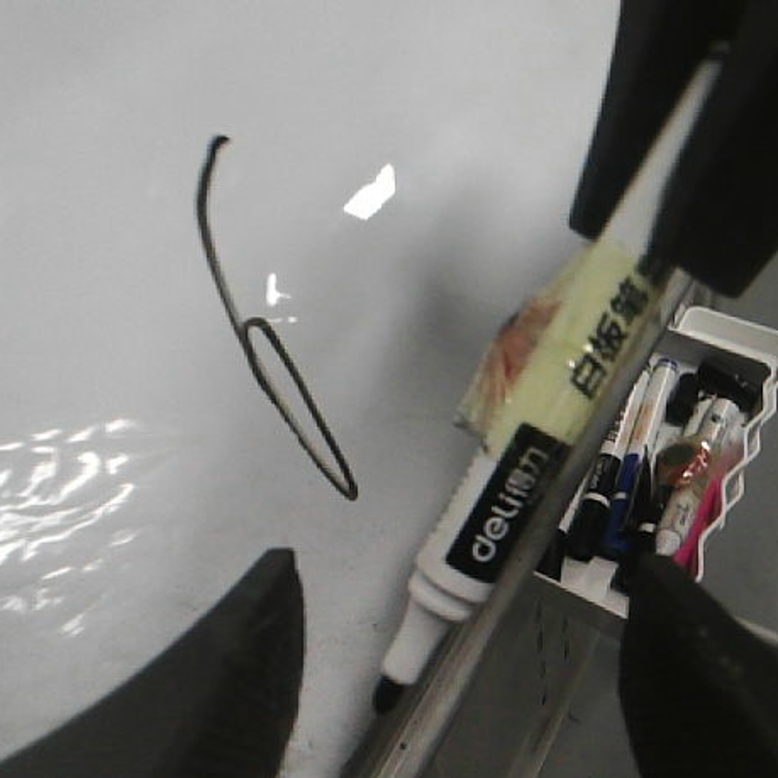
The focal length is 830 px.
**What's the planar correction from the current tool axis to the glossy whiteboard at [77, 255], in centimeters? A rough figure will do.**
9cm left, 3cm up

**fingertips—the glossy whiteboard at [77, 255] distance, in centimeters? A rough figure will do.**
Approximately 14cm

